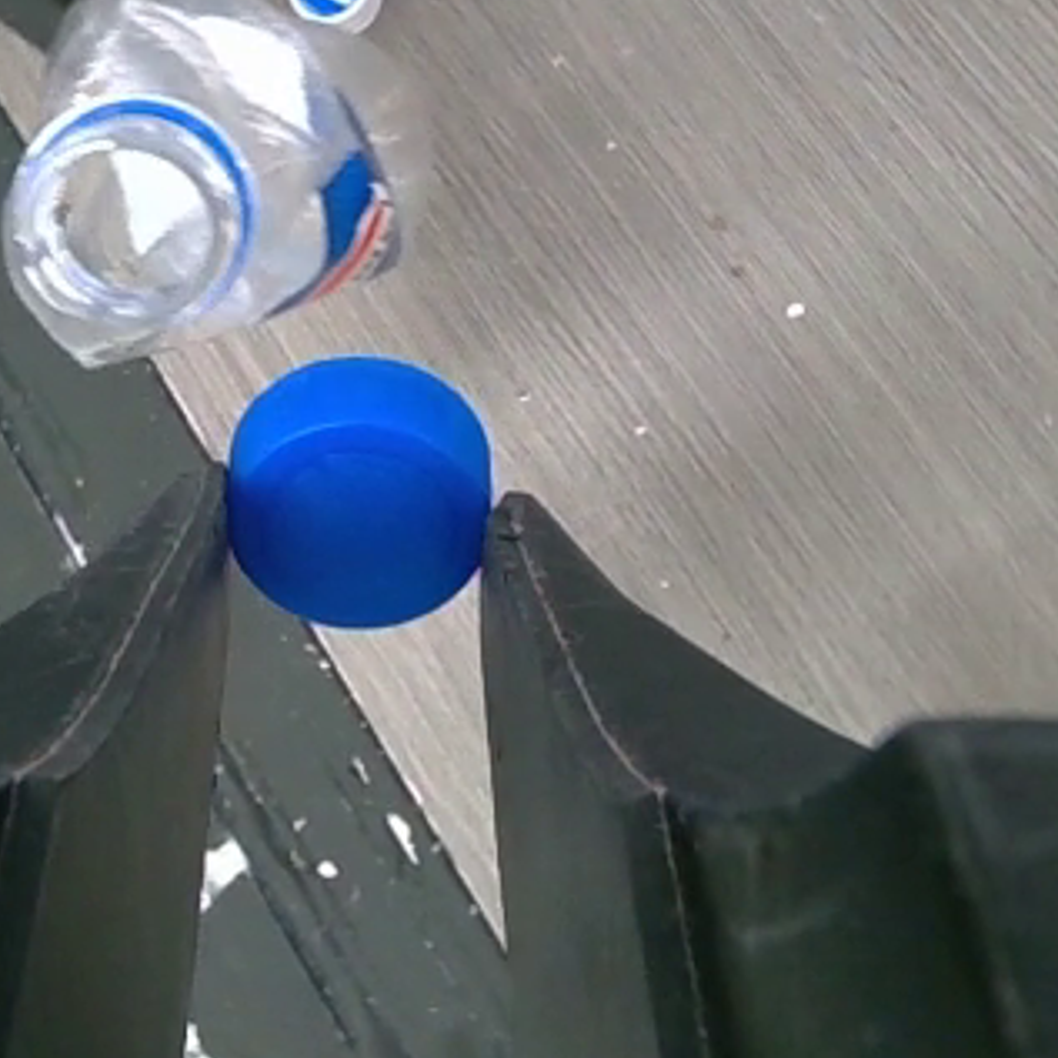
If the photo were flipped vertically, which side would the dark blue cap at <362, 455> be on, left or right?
Left.
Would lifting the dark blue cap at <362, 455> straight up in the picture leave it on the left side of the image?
Yes.
